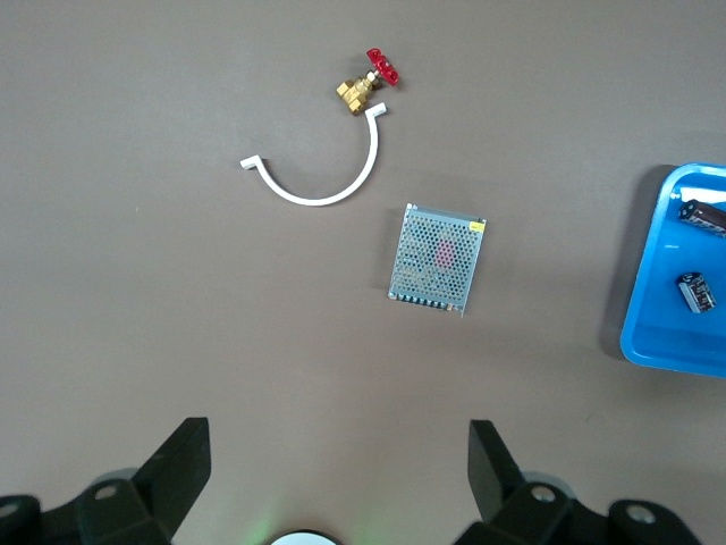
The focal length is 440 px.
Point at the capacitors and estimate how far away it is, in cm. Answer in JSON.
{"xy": [698, 290], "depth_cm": 56.7}
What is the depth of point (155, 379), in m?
0.653
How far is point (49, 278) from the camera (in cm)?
63.0
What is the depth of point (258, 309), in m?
0.624
